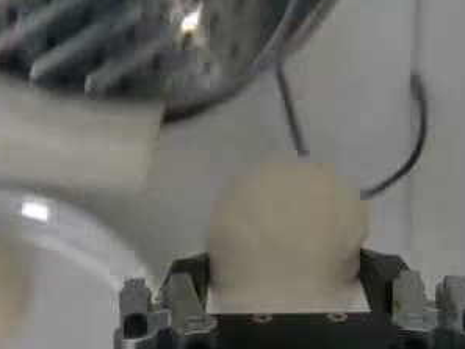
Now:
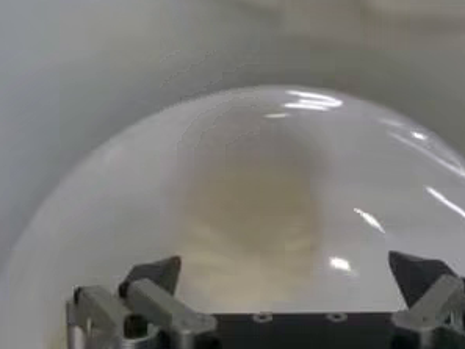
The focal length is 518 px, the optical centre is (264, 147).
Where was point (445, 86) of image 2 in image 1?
[144, 204]
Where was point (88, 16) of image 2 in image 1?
out of view
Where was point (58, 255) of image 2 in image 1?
out of view
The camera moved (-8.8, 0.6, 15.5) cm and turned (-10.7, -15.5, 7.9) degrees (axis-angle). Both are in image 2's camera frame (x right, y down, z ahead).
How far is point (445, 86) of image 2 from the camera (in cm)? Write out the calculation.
Match in image 1: (144, 204)
Lens distortion: small
With the camera's turn undone = (144, 204) rotated by (10.7, 15.5, -7.9) degrees = (288, 112)
Disparity in x = 288 − 445 = -157 px
Pixels from centre = 288 − 264 = 24 px
Depth = (focal length × move right − pixels from centre × move ahead) / disparity = (518 × (-8.8) − 24 × 15.5) / (-157) = (-4558.4 − 372) / (-157) = -4930.4 / (-157) = 31.4 cm
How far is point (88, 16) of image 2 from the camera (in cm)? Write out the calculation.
Match in image 1: out of view, so can't triangulate
Estimated depth ≈ 28.8 cm
